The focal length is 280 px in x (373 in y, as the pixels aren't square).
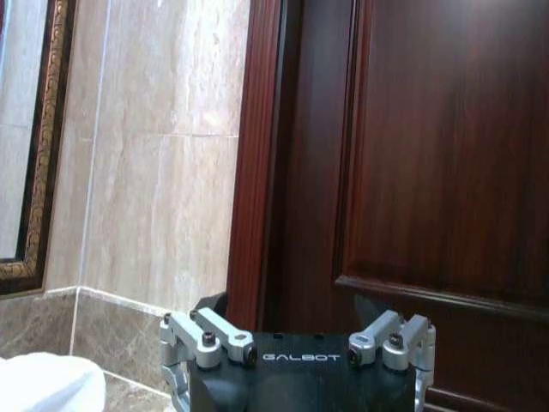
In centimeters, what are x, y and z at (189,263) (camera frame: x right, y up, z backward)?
(-18.9, -8.7, -59.5)

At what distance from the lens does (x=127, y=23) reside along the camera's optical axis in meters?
0.693

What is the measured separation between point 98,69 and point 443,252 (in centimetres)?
85.5

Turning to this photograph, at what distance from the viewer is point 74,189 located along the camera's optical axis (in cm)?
64.3

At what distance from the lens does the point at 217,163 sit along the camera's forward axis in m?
0.598

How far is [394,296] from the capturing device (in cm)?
56.5

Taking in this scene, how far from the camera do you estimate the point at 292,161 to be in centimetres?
62.6

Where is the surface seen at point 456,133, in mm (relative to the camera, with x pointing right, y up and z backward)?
(355, 113, -553)

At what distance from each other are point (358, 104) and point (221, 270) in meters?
0.392

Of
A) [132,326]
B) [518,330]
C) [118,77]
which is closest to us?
[518,330]

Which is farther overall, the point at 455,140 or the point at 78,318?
the point at 78,318

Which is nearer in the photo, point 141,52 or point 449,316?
point 449,316

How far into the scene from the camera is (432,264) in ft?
1.819

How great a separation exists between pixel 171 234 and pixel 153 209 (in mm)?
66

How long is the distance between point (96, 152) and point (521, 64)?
0.929 m

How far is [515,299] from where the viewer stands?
522 millimetres

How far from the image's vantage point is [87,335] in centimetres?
63.1
